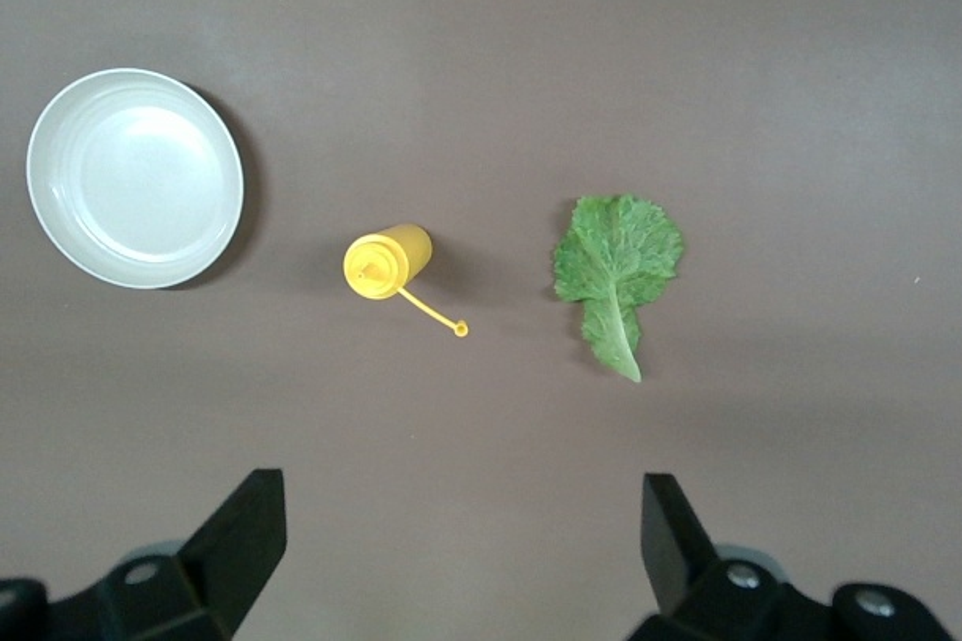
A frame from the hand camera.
<question>Moving from the yellow squeeze bottle located at (384, 261) to the leaf, does the horizontal pixel coordinate increase?</question>
<answer>yes</answer>
<question>For a person facing the camera, which one is on their right, the yellow squeeze bottle located at (384, 261) or the leaf?</question>
<answer>the yellow squeeze bottle</answer>
